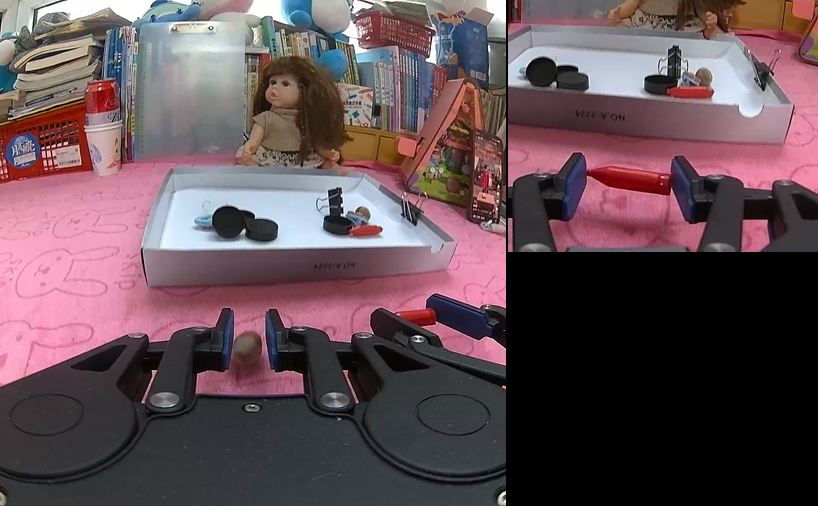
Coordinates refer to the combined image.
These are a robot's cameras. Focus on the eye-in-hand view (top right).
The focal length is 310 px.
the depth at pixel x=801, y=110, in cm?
Looks like 30.9 cm.
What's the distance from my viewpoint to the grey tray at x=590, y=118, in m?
0.235 m, roughly.
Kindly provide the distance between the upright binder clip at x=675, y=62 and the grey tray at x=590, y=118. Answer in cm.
It comes to 14.6 cm.
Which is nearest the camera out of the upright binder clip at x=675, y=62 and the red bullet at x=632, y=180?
Looks like the red bullet.
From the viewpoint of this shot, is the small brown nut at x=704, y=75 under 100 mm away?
no
